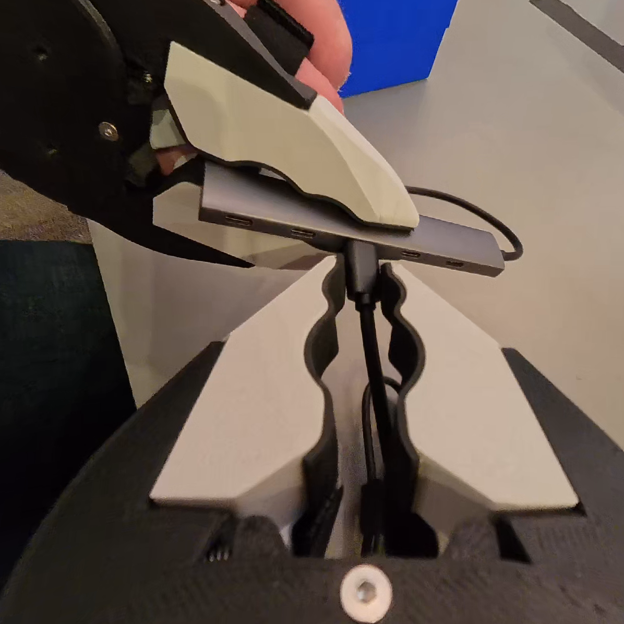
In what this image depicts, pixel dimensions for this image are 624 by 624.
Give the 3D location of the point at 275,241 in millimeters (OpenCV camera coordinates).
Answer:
(-12, -26, 157)

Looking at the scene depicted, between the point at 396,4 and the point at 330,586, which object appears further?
the point at 396,4

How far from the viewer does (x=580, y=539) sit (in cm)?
5.5

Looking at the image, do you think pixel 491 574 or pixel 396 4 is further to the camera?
pixel 396 4

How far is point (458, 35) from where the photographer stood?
46.9cm

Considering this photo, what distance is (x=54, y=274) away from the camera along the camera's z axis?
1.087 ft

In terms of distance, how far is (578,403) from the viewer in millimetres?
244

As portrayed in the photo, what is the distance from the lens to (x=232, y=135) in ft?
0.439

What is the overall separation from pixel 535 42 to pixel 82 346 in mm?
571

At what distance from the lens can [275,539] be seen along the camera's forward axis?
60 millimetres

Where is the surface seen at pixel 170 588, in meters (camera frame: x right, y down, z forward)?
(-0.016, 0.033, 0.053)

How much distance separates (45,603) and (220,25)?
0.415 ft

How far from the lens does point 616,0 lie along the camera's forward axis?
0.541m

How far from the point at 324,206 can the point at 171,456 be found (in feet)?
0.325

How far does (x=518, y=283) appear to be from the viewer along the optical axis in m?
0.291

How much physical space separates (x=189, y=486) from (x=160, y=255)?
0.828 ft
